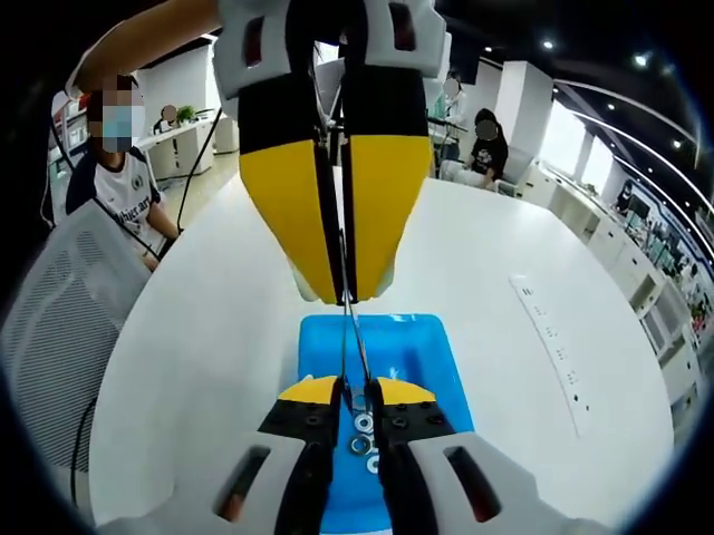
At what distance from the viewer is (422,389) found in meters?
0.089

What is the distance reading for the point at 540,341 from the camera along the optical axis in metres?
0.252

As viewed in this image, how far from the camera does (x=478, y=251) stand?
39.3 cm

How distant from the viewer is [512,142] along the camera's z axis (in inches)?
111.76

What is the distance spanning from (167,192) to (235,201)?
2.874 m

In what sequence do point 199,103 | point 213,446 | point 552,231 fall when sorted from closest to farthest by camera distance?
1. point 213,446
2. point 552,231
3. point 199,103

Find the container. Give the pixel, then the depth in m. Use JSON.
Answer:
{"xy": [430, 347], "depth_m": 0.203}

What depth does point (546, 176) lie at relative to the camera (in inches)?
83.01

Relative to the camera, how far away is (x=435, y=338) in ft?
0.642

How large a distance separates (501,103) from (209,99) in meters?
5.336

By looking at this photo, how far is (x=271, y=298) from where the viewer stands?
0.262 metres

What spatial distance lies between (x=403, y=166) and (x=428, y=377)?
0.637 feet

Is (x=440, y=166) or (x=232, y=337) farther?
(x=440, y=166)

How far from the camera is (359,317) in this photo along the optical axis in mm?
193

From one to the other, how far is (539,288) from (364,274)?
1.392ft

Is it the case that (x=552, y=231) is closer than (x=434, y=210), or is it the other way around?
(x=434, y=210)

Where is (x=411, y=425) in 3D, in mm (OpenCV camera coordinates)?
(17, 52, 66)

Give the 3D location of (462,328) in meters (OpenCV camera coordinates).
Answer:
(0.124, 0.068, 0.262)

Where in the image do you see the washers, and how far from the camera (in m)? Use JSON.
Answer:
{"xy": [363, 424], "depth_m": 0.170}
